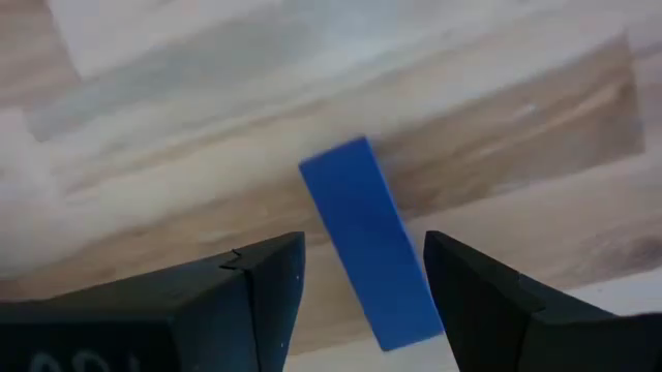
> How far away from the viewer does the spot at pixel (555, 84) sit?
The camera is 118 millimeters from the spot at pixel (555, 84).
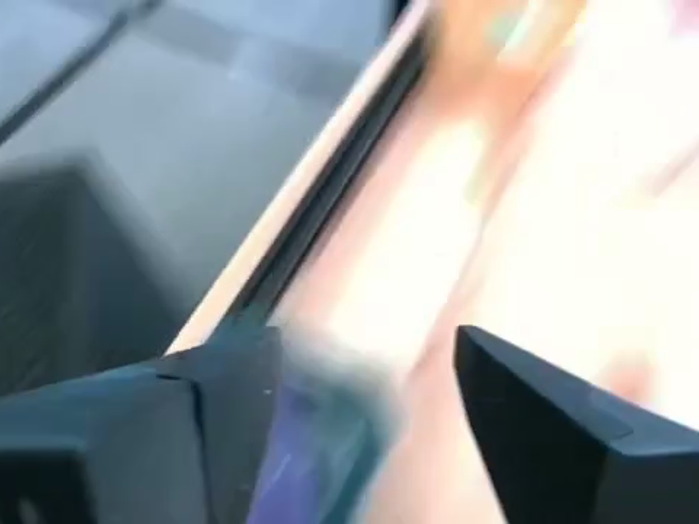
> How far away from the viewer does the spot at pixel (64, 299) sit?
The camera is 584 millimeters from the spot at pixel (64, 299).
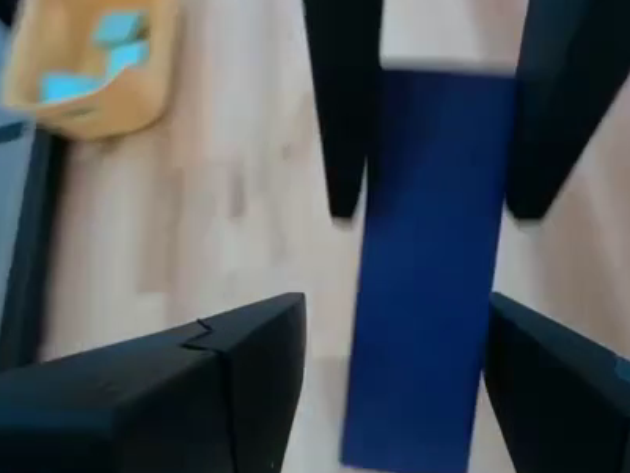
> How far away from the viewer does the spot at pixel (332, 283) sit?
The camera is 302 millimeters from the spot at pixel (332, 283).
